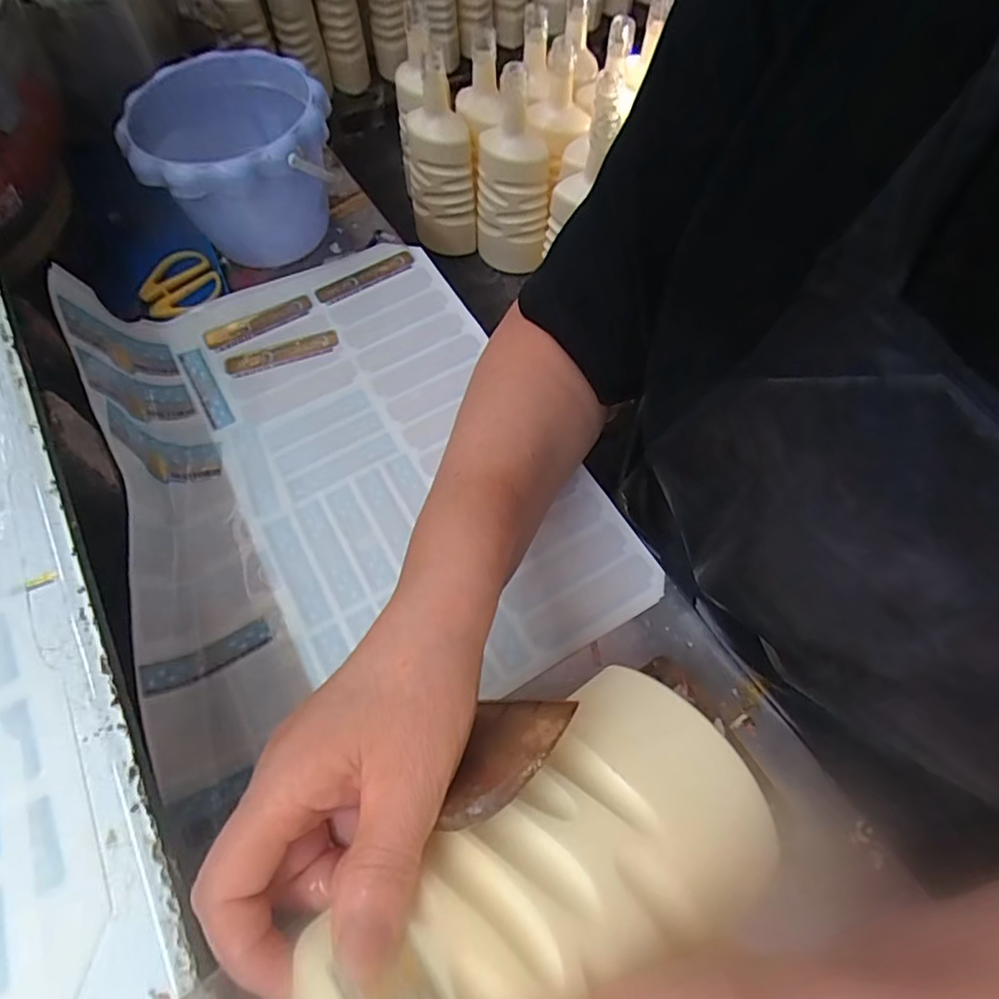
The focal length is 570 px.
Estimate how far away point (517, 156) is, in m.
0.72
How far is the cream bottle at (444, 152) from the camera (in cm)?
80.0
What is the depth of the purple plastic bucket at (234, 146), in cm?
48.4
